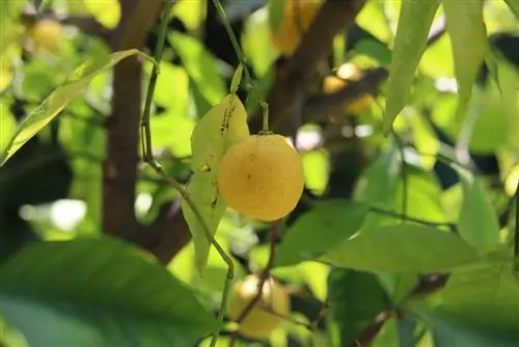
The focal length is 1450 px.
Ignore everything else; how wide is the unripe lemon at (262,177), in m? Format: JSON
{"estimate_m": 0.05}
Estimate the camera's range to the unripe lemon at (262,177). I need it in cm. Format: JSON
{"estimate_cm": 89}
